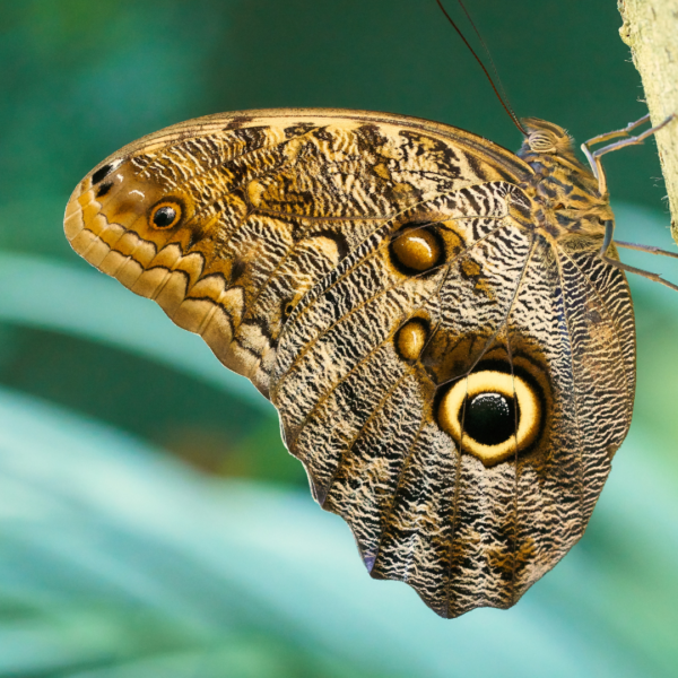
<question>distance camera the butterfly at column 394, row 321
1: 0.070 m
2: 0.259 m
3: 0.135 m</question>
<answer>3: 0.135 m</answer>
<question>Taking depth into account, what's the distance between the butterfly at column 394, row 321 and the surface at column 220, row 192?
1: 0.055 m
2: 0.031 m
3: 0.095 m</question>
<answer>2: 0.031 m</answer>
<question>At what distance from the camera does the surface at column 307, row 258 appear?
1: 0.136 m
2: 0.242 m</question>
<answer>1: 0.136 m</answer>
